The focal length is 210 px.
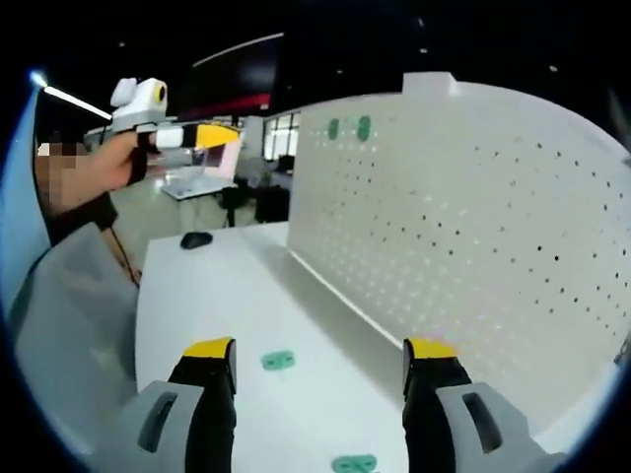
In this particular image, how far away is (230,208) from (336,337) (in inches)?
33.67

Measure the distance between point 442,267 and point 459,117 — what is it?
187 millimetres

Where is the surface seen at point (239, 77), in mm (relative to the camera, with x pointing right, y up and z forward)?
(-309, 643, 569)

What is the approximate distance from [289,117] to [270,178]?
2.99 m

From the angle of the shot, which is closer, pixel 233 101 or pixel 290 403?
pixel 290 403

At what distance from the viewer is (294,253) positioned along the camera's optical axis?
53.9 centimetres

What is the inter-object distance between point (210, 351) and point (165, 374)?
0.21 metres

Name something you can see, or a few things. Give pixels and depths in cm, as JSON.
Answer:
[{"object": "white table", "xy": [207, 296], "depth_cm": 34.6}, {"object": "white perforated mounting plate", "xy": [473, 207], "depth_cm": 18.4}, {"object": "dark mouse", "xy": [198, 239], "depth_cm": 50.9}]

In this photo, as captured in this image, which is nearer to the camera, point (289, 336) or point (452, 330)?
point (452, 330)

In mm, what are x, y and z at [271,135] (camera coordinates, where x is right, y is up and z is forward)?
(-1279, 2914, 4969)

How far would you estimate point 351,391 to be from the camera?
0.22m

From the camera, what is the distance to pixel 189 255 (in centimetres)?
46.2

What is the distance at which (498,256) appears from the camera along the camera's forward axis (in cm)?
16.5

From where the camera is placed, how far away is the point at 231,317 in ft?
1.02

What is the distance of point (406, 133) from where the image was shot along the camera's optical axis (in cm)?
23.6

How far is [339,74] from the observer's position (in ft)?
9.10

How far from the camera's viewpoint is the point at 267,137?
193.06 inches
